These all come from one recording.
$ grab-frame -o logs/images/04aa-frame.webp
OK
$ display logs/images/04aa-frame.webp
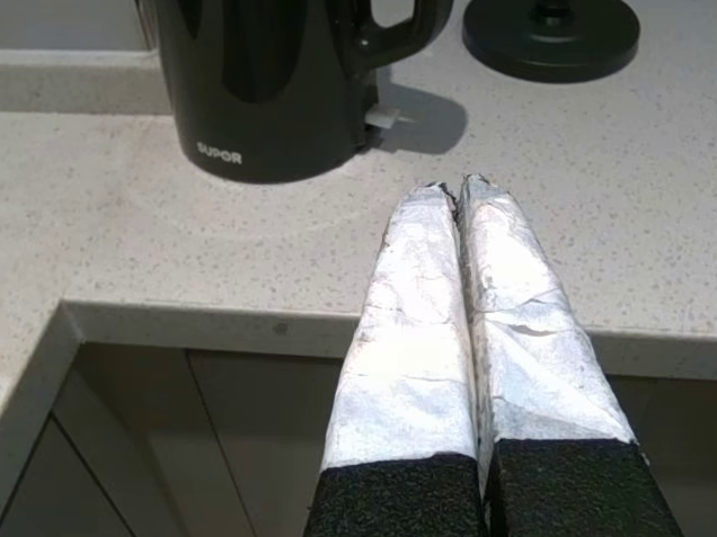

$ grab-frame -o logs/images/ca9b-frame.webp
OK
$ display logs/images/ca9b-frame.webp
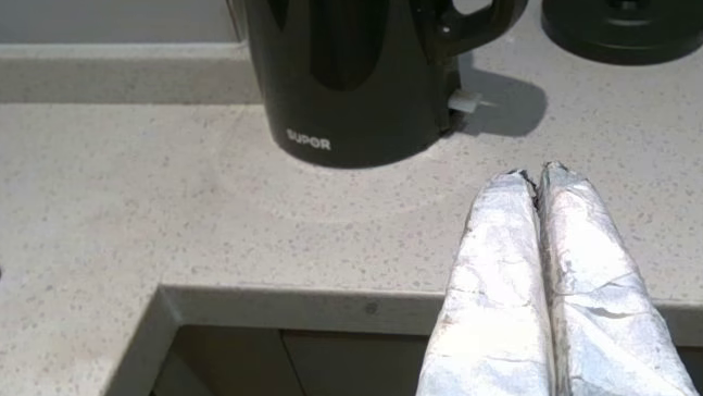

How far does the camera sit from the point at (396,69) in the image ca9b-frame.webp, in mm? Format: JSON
{"estimate_mm": 442}
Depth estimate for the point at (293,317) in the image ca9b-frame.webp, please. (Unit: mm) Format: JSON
{"estimate_mm": 430}
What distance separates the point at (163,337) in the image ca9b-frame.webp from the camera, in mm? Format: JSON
{"estimate_mm": 445}
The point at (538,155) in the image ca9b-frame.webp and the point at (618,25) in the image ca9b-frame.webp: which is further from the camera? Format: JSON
{"estimate": "point at (618,25) in the image ca9b-frame.webp"}
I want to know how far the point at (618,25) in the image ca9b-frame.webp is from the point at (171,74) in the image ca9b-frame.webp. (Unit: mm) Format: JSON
{"estimate_mm": 348}
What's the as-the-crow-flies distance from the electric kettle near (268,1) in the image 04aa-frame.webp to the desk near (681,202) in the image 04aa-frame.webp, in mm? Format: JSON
{"estimate_mm": 279}
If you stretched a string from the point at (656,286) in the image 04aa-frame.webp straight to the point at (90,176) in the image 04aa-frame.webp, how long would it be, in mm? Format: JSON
{"estimate_mm": 366}
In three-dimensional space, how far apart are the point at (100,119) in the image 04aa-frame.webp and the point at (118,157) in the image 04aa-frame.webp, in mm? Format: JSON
{"estimate_mm": 49}
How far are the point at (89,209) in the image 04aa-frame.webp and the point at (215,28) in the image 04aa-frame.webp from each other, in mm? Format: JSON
{"estimate_mm": 148}
